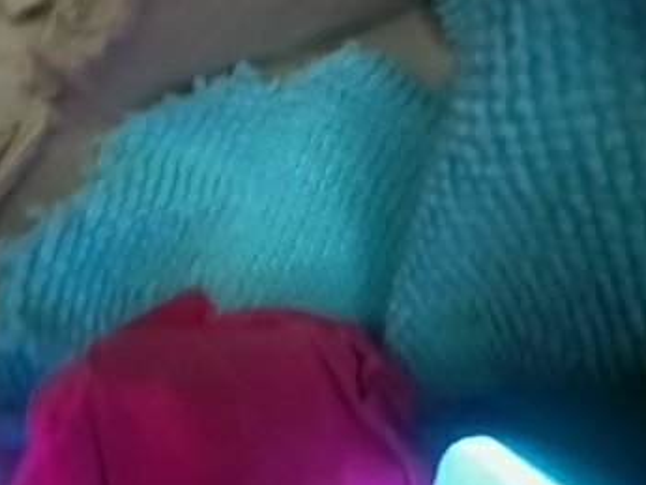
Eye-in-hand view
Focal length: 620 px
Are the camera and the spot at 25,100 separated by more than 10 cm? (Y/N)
N.

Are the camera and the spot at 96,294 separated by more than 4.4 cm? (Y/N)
Y.

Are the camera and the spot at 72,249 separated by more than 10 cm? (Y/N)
N.

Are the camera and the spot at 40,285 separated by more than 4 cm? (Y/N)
Y.

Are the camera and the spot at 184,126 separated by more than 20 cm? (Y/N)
N.

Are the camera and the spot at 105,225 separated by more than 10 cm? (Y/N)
N.

